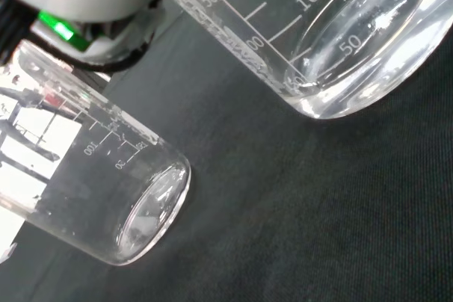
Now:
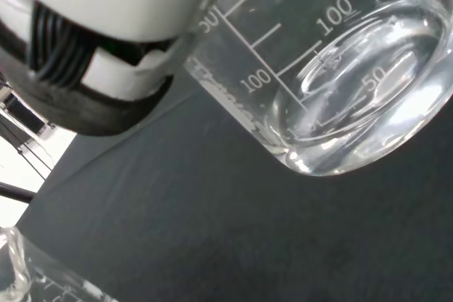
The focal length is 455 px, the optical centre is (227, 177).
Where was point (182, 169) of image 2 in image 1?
hidden
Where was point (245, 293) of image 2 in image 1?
[257, 100]
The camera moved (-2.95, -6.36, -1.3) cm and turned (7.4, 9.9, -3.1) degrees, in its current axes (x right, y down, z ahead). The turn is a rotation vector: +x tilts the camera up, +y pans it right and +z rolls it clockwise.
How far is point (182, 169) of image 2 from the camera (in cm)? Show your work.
Same point in image 1: hidden, so can't triangulate
Depth by eye ≈ 36.6 cm
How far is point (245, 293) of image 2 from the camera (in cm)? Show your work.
Same point in image 1: (257, 100)
Lens distortion: small
Corrected for the turn = (257, 100) rotated by (-7.4, -9.9, 3.1) degrees = (181, 159)
Disparity in y = 159 − 293 = -134 px
Pixels from centre = 159 − 177 = -18 px
Depth = (focal length × move down − pixels from centre × move ahead) / disparity = (455 × (-6.36) − (-18) × (-1.3)) / (-134) = (-2893.8 − 23.4) / (-134) = -2917.2 / (-134) = 21.8 cm
